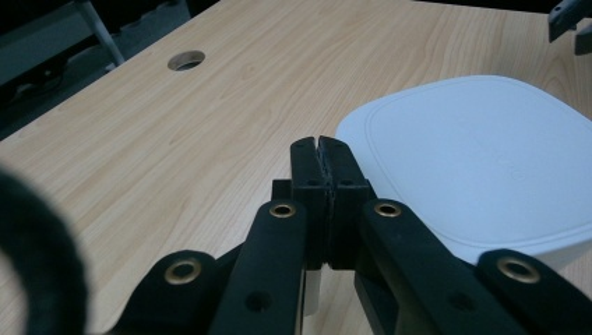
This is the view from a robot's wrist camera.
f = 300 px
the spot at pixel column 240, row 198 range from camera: 0.235 meters
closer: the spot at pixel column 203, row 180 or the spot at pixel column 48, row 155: The spot at pixel column 203, row 180
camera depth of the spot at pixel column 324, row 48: 0.375 meters
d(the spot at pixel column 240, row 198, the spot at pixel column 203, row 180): 0.040 meters
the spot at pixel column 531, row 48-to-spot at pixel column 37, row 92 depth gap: 1.261 meters
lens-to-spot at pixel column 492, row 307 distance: 0.048 meters
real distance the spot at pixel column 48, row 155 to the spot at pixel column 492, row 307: 0.366 meters
